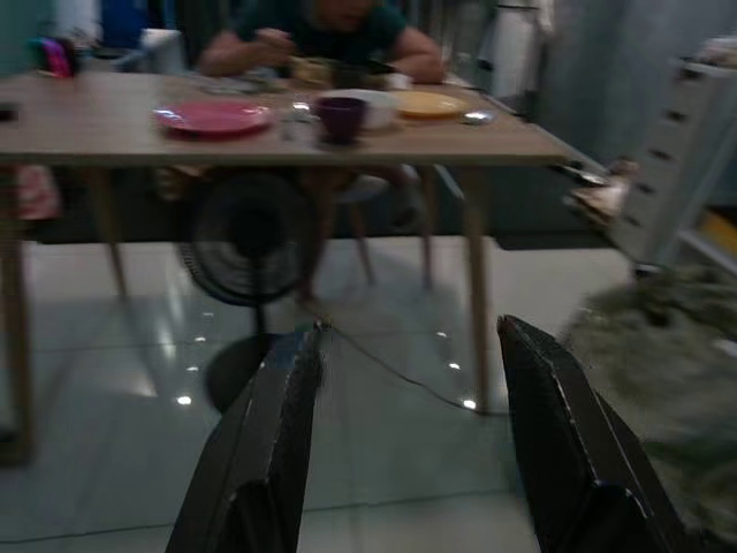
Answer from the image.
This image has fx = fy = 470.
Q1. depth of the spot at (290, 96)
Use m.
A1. 1.058 m

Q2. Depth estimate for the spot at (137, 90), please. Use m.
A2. 1.014 m

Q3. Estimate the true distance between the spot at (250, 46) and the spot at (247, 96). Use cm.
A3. 17.4 cm

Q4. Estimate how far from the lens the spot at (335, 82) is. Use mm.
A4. 1036 mm

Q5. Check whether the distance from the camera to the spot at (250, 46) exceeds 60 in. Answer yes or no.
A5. no

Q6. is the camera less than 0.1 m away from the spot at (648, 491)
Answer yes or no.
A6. yes

